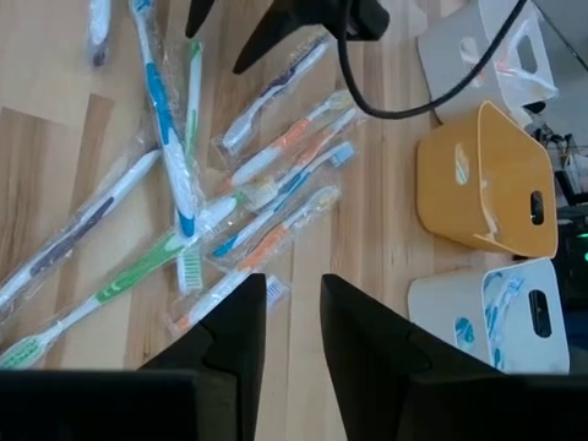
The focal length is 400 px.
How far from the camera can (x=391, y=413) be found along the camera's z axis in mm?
64

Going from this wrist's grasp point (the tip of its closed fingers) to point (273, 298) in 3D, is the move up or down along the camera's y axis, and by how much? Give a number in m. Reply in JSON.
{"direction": "down", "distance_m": 0.041}

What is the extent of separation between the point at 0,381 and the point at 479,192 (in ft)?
1.438

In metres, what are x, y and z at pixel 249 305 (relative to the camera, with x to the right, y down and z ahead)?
(-0.009, 0.018, 0.083)

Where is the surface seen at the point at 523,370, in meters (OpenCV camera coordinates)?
(0.271, 0.178, 0.496)

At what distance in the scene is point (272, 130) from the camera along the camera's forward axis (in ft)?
1.096

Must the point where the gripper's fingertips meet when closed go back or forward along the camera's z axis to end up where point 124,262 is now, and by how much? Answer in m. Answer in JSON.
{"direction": "forward", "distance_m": 0.126}

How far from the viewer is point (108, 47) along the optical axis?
0.246m

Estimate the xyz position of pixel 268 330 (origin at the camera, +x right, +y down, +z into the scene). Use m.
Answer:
(-0.020, 0.084, 0.305)

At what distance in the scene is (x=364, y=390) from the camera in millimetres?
76

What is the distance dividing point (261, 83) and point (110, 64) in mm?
126

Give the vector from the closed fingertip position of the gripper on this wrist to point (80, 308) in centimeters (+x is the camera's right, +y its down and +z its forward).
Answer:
(-12.1, 3.1, 10.4)

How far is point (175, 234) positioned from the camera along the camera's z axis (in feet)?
0.812

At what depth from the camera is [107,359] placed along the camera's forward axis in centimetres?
22.2

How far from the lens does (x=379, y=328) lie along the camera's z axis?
0.245ft

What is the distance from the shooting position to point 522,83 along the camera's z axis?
1.919 ft

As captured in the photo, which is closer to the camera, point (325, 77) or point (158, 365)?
point (158, 365)

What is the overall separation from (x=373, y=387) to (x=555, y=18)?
15.515ft

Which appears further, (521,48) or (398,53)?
(521,48)

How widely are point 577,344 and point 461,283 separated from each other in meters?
2.899

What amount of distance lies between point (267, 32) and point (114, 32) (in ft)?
0.331

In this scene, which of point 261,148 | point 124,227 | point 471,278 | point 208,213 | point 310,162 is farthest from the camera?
point 471,278

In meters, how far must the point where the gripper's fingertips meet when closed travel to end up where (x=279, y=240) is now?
0.207

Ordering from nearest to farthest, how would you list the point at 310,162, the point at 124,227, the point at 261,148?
the point at 124,227, the point at 261,148, the point at 310,162

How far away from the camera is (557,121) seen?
11.547 ft

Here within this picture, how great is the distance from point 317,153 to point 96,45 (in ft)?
0.640

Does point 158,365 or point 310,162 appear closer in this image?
point 158,365
